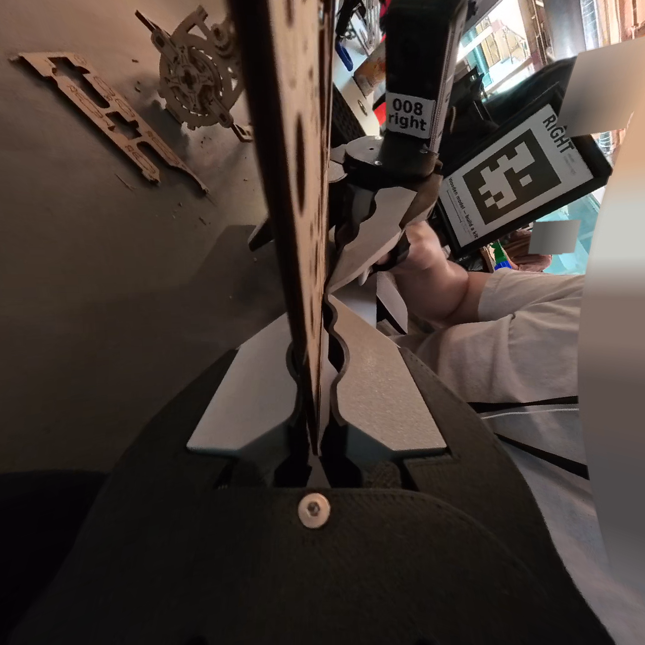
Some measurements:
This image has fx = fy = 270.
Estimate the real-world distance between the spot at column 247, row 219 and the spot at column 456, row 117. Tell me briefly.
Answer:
Around 47.8in.
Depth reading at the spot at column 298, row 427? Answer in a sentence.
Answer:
I'd say 3.0in.
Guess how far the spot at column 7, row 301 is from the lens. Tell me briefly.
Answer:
Looks like 3.7in.
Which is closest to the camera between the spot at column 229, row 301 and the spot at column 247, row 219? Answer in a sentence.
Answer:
That would be the spot at column 229, row 301.
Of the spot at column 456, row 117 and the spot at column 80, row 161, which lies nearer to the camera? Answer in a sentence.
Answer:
The spot at column 80, row 161 is nearer.
